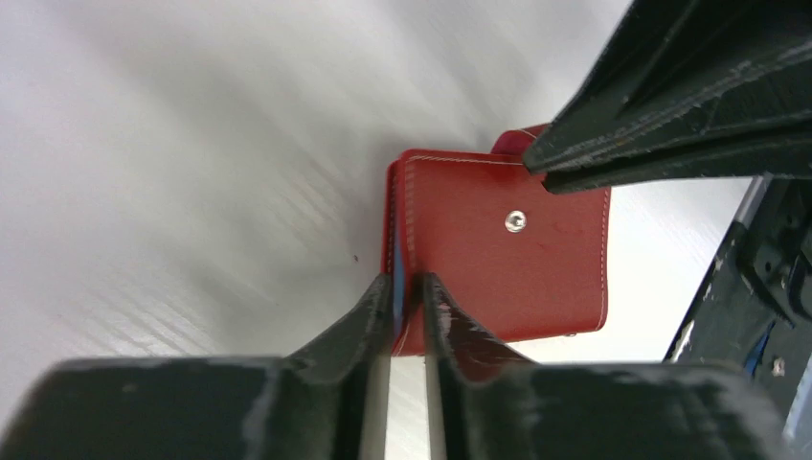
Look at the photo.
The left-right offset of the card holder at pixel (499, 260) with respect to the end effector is 36 mm right.
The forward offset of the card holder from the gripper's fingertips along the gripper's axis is 13 mm.
